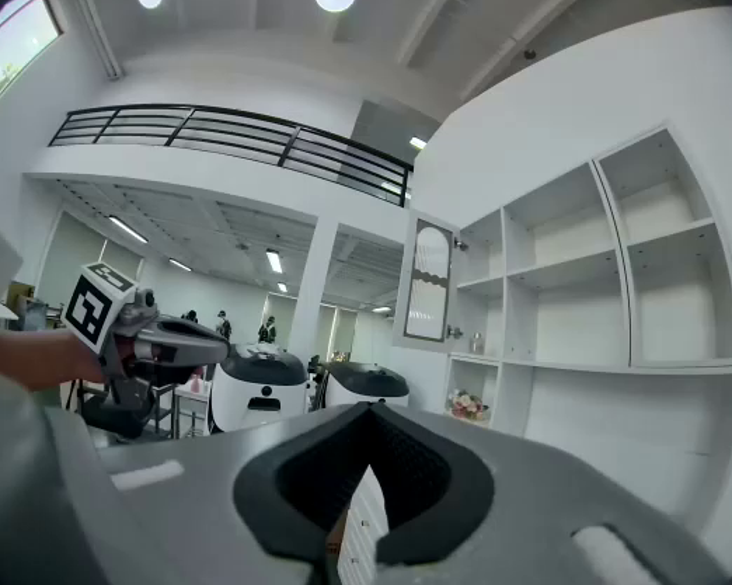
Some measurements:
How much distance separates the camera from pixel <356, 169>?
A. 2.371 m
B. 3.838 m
A
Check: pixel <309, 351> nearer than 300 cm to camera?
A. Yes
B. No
A
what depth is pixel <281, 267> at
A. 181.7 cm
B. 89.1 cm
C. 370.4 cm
C
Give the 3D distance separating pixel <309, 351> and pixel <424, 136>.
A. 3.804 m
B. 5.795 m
A
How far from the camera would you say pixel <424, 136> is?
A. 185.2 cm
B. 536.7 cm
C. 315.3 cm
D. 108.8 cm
C
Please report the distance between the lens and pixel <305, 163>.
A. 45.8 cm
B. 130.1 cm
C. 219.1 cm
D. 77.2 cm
C
